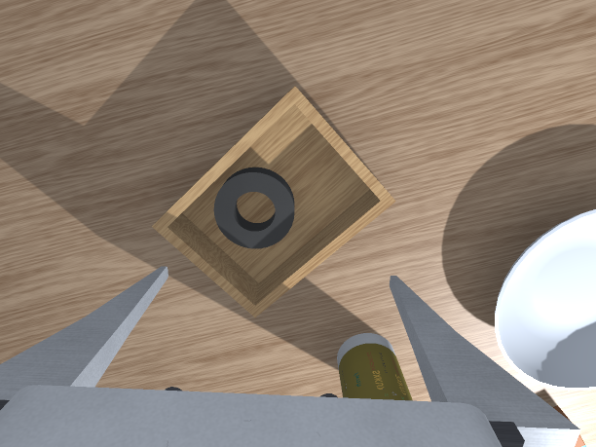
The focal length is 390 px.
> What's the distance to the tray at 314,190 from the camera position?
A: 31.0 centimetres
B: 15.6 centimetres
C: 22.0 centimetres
A
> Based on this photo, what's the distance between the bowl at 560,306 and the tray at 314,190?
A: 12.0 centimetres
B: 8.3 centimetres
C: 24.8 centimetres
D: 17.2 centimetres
C
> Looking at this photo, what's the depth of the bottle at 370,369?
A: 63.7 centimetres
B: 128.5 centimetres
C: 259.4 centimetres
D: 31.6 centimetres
D
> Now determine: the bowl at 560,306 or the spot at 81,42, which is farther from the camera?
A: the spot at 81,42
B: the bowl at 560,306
B
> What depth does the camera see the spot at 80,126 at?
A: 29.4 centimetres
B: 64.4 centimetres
A
